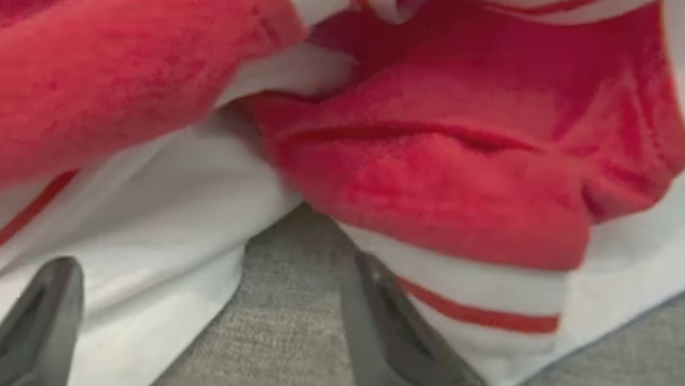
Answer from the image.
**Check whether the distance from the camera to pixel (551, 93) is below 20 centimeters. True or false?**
true

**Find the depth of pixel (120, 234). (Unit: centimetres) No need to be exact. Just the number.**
14

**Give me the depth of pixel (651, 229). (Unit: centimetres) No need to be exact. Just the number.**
15

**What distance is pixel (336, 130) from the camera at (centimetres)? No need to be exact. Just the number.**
12

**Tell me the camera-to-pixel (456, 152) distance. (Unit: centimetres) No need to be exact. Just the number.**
12

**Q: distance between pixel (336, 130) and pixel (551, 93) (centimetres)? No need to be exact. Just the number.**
4

